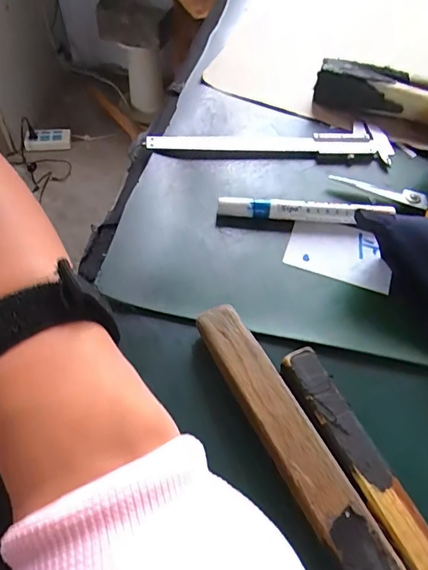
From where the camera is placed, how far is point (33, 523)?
125mm

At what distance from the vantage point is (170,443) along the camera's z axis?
14.7 centimetres

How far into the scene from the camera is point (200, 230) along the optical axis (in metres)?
0.355

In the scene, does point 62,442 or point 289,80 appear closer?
point 62,442

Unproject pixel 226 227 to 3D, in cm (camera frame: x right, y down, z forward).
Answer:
(1.0, -4.8, 36.2)

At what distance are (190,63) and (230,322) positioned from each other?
348 mm

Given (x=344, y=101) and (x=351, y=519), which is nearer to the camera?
(x=351, y=519)

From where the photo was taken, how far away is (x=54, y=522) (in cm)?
12.3

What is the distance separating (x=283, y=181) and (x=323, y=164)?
5.2 centimetres

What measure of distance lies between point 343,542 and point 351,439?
0.175 feet

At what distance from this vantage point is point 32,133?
1603mm

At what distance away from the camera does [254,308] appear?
0.315 m

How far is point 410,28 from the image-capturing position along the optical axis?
2.258 ft

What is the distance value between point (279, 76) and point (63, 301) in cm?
60.6

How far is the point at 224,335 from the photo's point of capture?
0.277 meters

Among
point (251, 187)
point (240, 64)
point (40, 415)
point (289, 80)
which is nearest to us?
point (40, 415)

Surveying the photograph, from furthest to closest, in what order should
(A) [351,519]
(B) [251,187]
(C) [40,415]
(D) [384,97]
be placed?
(D) [384,97]
(B) [251,187]
(A) [351,519]
(C) [40,415]

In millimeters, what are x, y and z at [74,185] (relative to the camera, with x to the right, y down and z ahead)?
(-471, -334, 1487)

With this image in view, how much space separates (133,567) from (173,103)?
42.2 cm

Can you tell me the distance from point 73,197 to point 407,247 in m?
1.370

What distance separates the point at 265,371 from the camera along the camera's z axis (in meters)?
0.264

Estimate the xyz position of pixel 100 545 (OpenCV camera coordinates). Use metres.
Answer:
(-0.031, 0.072, 0.122)

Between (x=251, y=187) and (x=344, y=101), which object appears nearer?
(x=251, y=187)
